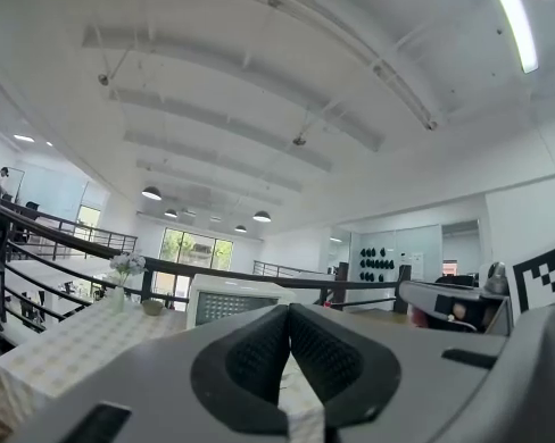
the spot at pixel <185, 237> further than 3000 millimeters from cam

yes

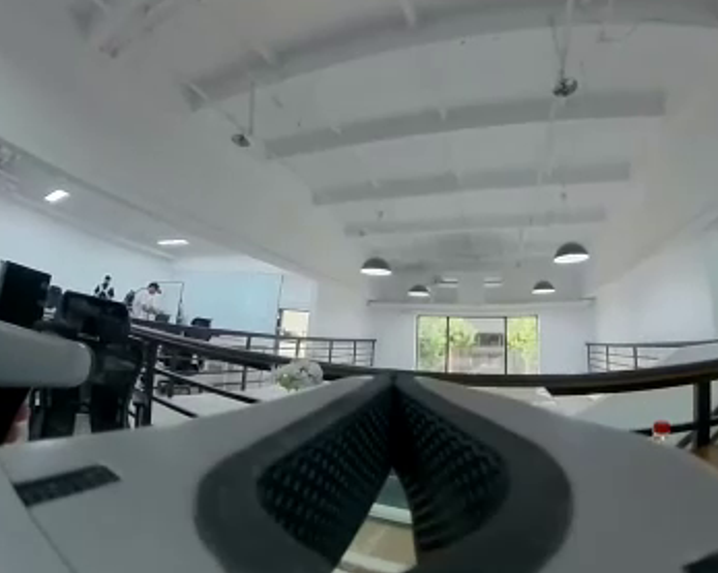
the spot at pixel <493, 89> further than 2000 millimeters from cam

yes

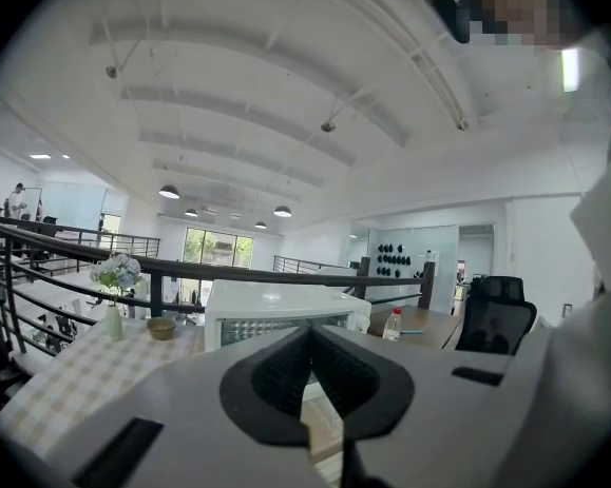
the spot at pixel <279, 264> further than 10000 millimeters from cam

no

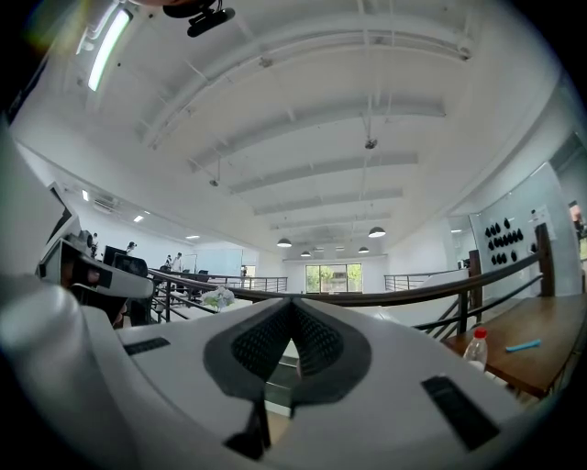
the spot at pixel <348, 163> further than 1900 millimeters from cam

yes

